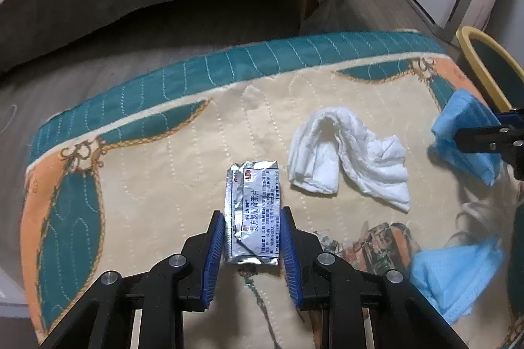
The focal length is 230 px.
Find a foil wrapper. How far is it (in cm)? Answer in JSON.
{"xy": [251, 212], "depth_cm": 12.1}
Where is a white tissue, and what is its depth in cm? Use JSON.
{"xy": [332, 133], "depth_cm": 13.7}
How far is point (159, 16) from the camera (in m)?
0.649
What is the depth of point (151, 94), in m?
0.167
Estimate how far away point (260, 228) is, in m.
0.118
